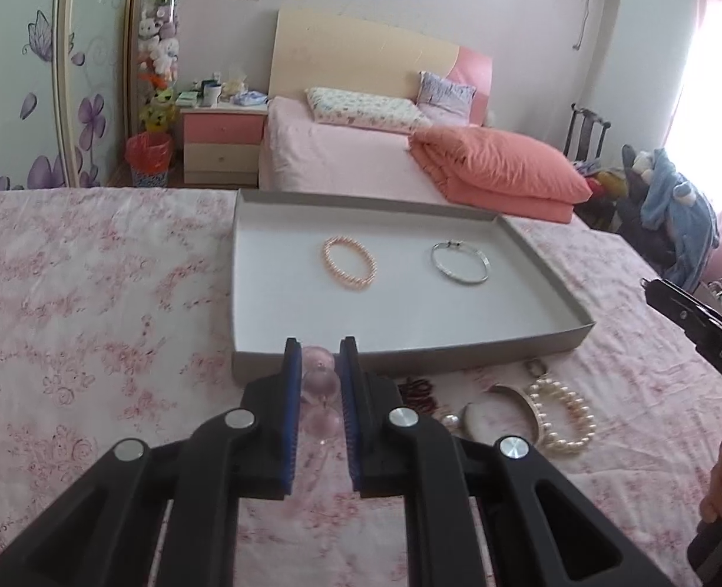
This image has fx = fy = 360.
[request] Compute the depth of the surface at [517, 377] in camera coordinates.
[reply] About 28.4cm.
[request] Which is further into the scene, the surface at [148, 108] or the surface at [111, 359]?
[reply] The surface at [148, 108].
[request] The surface at [112, 367] is less than 42cm from camera, true? Return a boolean.
[reply] True
[request] does the surface at [93, 421] sit closer to the lens than the surface at [579, 507] does
Return a boolean.
[reply] False
[request] Does the surface at [161, 431] fall at a range of less than 10cm from the camera? Return a boolean.
[reply] False
